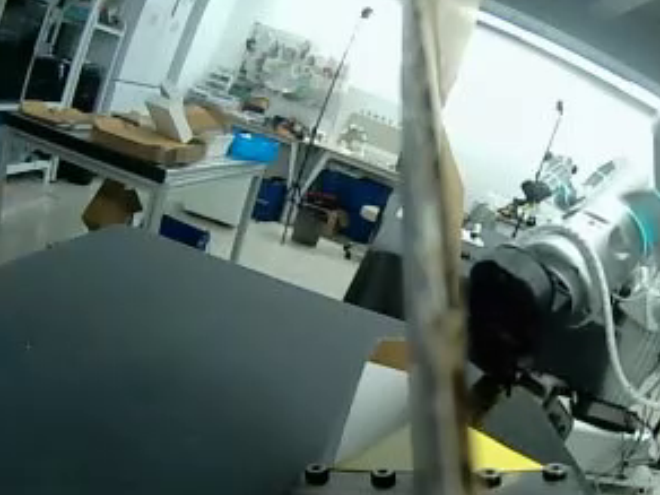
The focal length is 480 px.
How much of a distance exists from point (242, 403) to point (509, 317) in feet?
0.80

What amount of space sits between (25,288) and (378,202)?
3.84 m

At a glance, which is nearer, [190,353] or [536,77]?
[190,353]

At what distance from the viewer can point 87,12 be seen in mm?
2719

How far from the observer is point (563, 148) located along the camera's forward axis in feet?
14.31

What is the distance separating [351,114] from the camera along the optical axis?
14.983ft

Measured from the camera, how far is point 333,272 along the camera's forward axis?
3.33m

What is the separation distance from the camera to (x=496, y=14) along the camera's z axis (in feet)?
12.67

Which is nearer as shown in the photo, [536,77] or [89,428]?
[89,428]

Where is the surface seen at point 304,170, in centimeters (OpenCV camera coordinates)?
(-24.7, -69.3, 429.0)

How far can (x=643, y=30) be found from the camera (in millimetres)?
3661

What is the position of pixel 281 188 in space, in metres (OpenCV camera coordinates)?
(-0.436, -0.512, 4.160)

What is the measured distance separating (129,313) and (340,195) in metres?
3.78

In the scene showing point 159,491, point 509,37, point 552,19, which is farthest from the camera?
point 509,37

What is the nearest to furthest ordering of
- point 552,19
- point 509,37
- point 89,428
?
point 89,428, point 552,19, point 509,37

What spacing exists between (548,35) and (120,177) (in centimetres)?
405.9

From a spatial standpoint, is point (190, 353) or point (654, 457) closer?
point (190, 353)

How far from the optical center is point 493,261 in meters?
0.35

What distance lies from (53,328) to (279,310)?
0.995ft

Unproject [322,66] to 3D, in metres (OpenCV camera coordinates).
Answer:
(-0.135, -1.792, 4.509)

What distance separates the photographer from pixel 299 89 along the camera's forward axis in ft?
14.97

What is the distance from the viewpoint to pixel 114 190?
193.8 cm

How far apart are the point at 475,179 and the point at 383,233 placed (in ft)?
11.32
